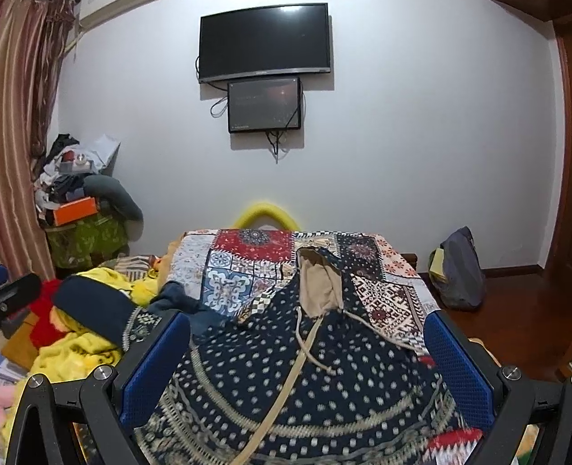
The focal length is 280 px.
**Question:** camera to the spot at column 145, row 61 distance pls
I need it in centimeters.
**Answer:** 133.4

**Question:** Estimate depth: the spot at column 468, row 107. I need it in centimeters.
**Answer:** 124.5

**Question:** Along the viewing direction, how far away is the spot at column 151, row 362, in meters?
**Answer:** 0.083

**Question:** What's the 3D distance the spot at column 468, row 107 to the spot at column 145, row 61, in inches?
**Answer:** 77.3

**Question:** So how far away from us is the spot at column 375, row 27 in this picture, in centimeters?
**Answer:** 116.7

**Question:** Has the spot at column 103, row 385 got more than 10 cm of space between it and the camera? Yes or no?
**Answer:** No.

